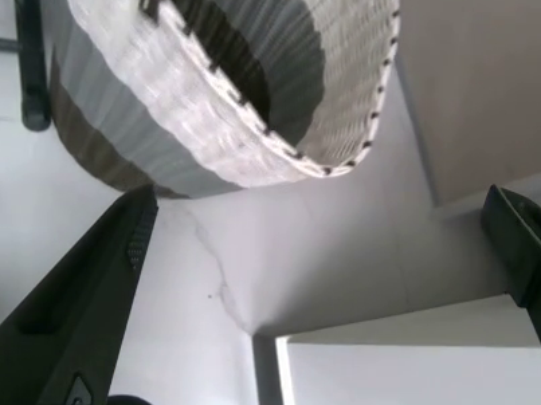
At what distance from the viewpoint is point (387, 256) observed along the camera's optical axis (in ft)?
3.27

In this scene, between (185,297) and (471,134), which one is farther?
(471,134)

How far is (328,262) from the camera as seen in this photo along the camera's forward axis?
2.997 ft

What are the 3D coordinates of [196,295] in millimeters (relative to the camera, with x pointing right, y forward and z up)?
(-128, 763, -164)

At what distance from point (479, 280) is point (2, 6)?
1.20 meters

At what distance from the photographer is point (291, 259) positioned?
873 millimetres

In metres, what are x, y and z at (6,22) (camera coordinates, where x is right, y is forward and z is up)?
(-0.430, 0.724, 0.294)

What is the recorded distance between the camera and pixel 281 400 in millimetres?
705

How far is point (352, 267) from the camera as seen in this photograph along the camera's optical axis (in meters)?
0.94

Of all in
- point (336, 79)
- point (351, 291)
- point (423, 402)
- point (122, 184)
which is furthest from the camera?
point (351, 291)

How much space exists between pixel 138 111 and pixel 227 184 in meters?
0.12

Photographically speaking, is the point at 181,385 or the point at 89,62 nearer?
the point at 89,62

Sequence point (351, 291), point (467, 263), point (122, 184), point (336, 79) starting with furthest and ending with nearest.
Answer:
point (467, 263) > point (351, 291) > point (122, 184) > point (336, 79)

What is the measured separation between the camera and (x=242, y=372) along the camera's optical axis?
0.77 metres

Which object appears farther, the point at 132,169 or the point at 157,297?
the point at 157,297

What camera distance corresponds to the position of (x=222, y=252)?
805 mm

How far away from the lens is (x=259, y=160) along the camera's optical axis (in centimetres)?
41.5

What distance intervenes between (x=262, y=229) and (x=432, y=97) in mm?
592

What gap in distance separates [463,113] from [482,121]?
0.05 metres

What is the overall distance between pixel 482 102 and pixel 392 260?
42.7 cm

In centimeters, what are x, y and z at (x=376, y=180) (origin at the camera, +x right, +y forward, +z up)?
(25.7, 104.1, 5.3)

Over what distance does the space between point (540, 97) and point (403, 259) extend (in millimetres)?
459

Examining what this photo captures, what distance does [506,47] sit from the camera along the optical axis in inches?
37.45
